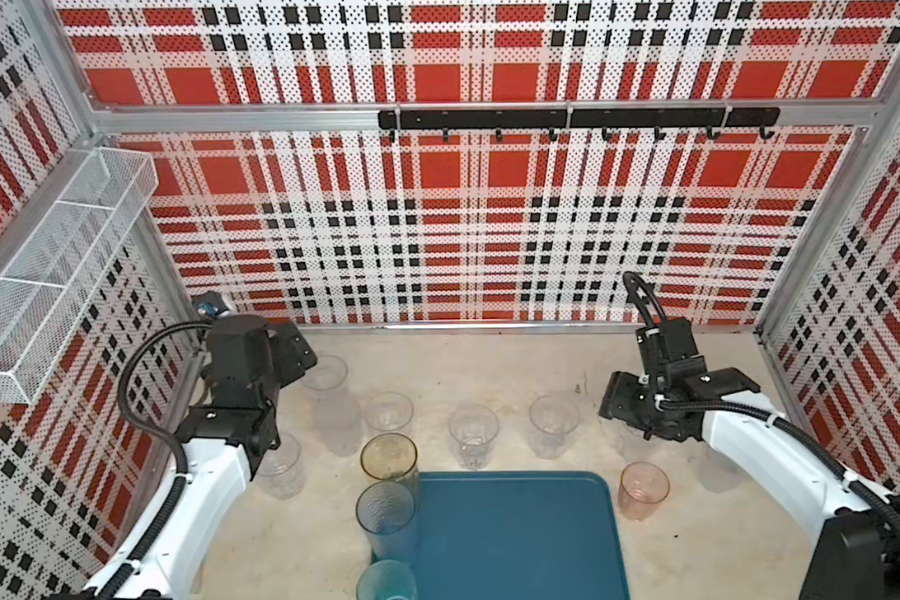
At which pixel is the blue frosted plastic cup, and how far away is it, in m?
(386, 508), 0.893 m
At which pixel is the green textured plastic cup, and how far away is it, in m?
(387, 593), 0.871 m
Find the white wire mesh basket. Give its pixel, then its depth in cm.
(7, 349), 69.4 cm
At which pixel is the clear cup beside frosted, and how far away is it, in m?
(390, 410), 1.065 m
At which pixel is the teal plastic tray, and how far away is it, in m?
(546, 558), 0.916 m
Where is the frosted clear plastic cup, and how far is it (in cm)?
(336, 414), 99.2 cm
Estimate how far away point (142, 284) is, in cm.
109.5
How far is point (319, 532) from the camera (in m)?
0.962
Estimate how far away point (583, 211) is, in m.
1.081
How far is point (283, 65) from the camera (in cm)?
87.1
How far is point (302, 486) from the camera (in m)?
1.006
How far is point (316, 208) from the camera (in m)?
1.065
